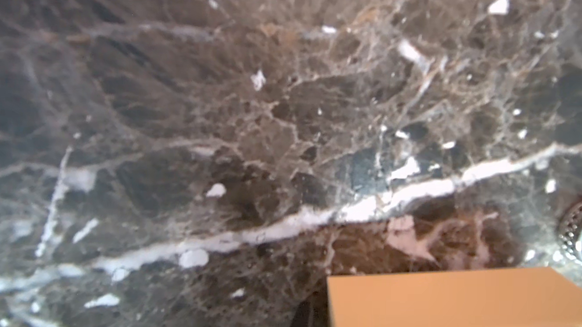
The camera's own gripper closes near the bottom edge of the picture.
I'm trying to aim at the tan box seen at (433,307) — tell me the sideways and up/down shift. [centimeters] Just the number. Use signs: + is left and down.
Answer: [-3.0, -1.5]
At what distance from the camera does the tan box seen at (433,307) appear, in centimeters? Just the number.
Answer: 8.1
